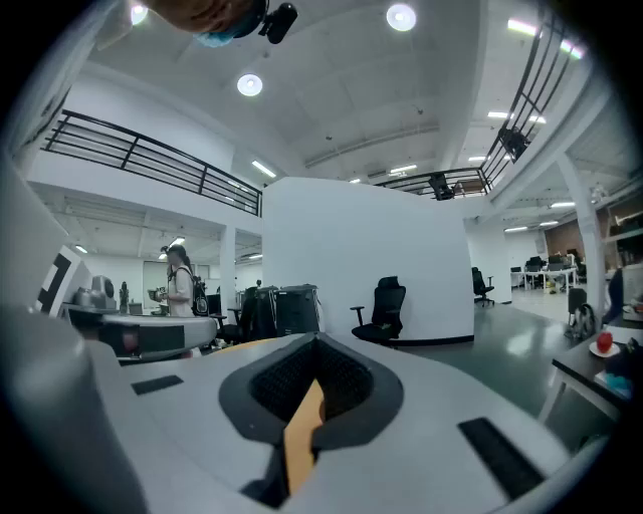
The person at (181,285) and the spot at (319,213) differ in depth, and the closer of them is the person at (181,285).
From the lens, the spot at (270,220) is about 10.3 feet away.
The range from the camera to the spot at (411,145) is 13.9 feet.
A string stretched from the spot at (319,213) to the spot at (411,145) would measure 16.0 feet.
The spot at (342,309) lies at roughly 7.7 feet from the camera.
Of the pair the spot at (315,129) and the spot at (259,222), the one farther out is the spot at (315,129).
